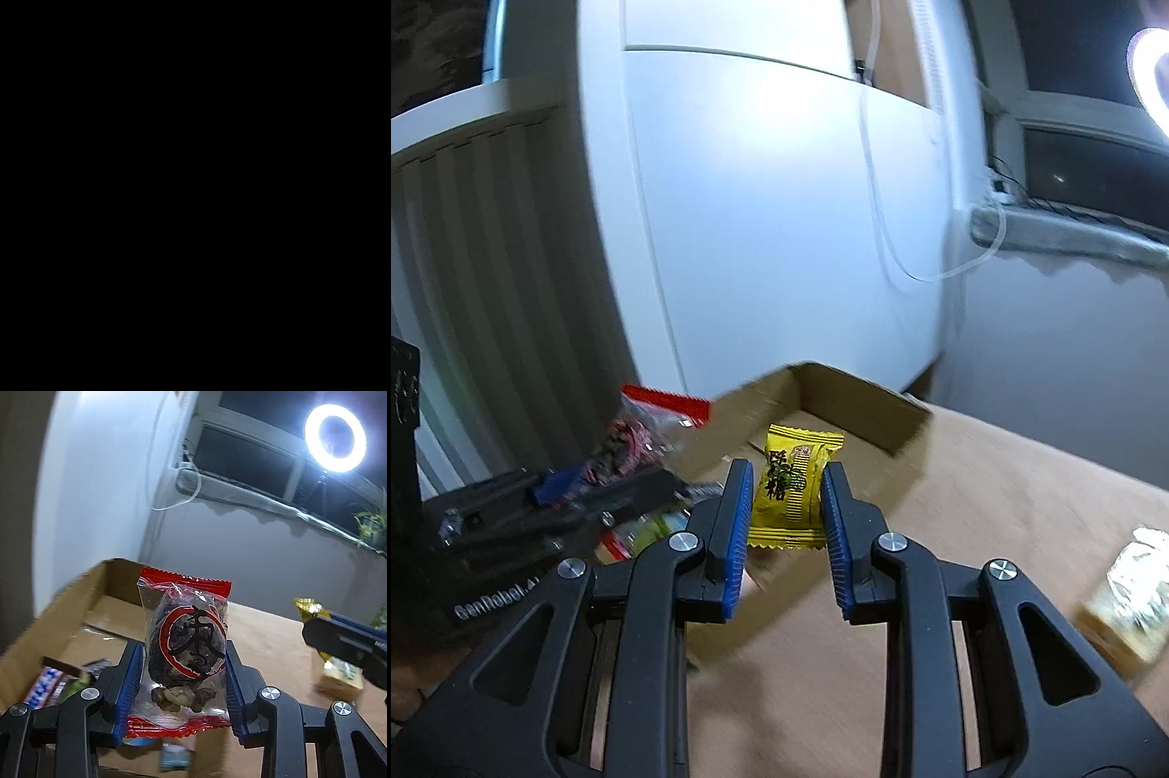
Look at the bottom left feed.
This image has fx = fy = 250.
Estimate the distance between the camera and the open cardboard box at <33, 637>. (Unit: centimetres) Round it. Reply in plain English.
17 cm from the camera.
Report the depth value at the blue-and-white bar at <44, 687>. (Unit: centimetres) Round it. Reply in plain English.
16 cm, roughly.
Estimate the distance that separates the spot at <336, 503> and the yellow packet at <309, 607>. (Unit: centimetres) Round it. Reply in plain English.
Approximately 98 cm.
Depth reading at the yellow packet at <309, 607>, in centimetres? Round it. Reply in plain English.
It's 14 cm away.
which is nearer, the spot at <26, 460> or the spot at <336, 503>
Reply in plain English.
It's the spot at <26, 460>.
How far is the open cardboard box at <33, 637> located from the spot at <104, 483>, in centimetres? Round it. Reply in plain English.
Close to 20 cm.
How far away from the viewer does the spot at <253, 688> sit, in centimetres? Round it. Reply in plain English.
I'd estimate 8 cm.
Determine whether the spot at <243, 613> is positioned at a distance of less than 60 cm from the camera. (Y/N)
Y
